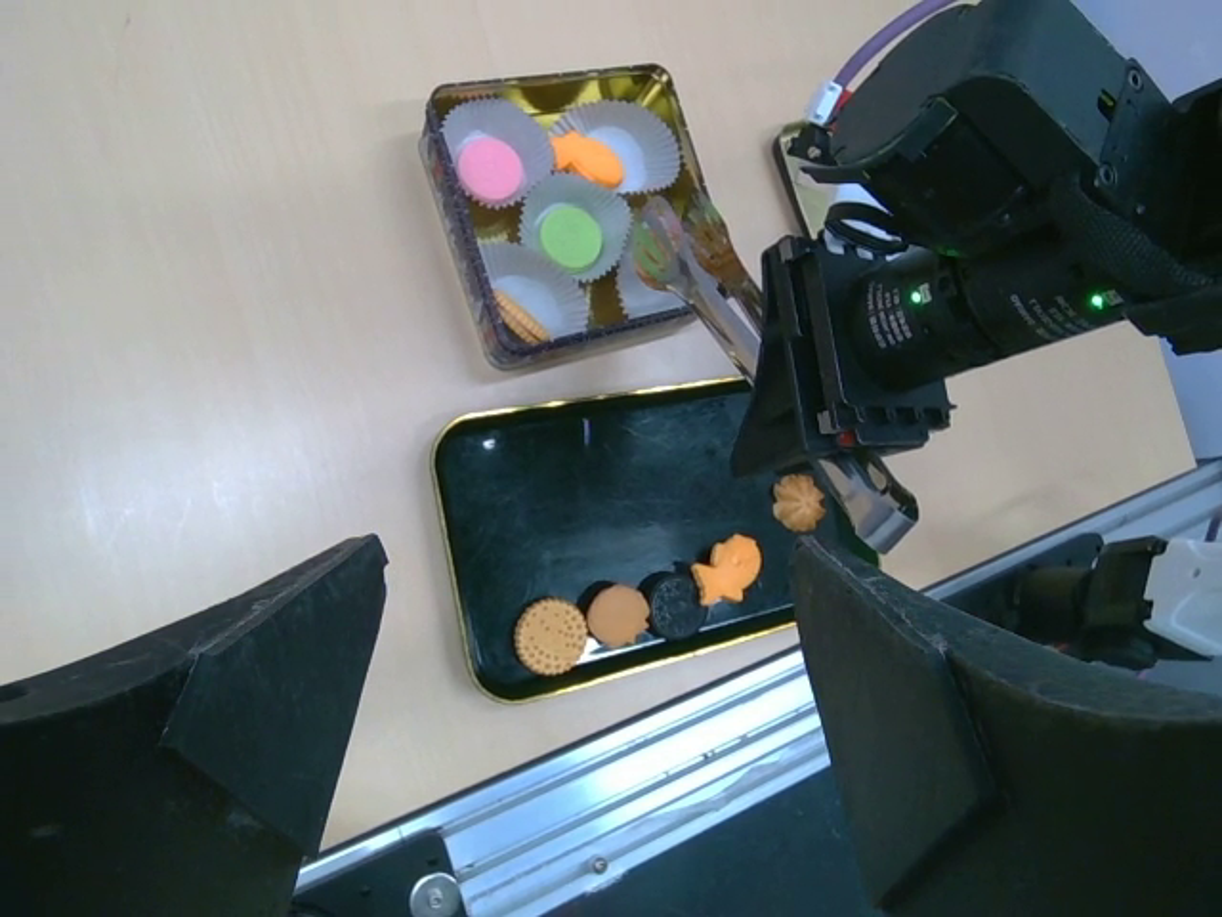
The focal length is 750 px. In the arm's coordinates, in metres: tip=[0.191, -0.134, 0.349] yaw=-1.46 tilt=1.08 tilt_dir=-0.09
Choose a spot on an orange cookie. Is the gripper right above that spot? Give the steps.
Orange cookie: at (548, 635)
Spot straight below the gripper: (421, 578)
Gap right in the image ≈ 0.080 m
Gap up in the image ≈ -0.036 m
Image right, in the arm's axes = (cos(yaw), sin(yaw)) = (cos(-1.46), sin(-1.46)) = (0.111, -0.994)
Image up, in the arm's axes = (-sin(yaw), cos(yaw)) = (0.994, 0.111)
Move = gap right · image right + gap up · image up = 0.080 · (0.111, -0.994) + (-0.036) · (0.994, 0.111) = (-0.027, -0.084) m
Goal = tip + move = (0.191, -0.134) + (-0.027, -0.084) = (0.164, -0.218) m
Length of the move = √((-0.027)² + (-0.084)²) = 0.088 m
Lined up (within 0.02 m)? 0.088 ≥ 0.02, so no
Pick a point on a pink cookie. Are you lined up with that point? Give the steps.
Pink cookie: at (489, 167)
Spot straight below the gripper: (421, 578)
Gap right in the image ≈ 0.032 m
Gap up in the image ≈ 0.265 m
Image right, in the arm's axes = (cos(yaw), sin(yaw)) = (cos(-1.46), sin(-1.46)) = (0.111, -0.994)
Image up, in the arm's axes = (-sin(yaw), cos(yaw)) = (0.994, 0.111)
Move = gap right · image right + gap up · image up = 0.032 · (0.111, -0.994) + 0.265 · (0.994, 0.111) = (0.267, -0.002) m
Goal = tip + move = (0.191, -0.134) + (0.267, -0.002) = (0.458, -0.136) m
Length of the move = √(0.267² + (-0.002)²) = 0.267 m
Lined up (within 0.02 m)? 0.267 ≥ 0.02, so no
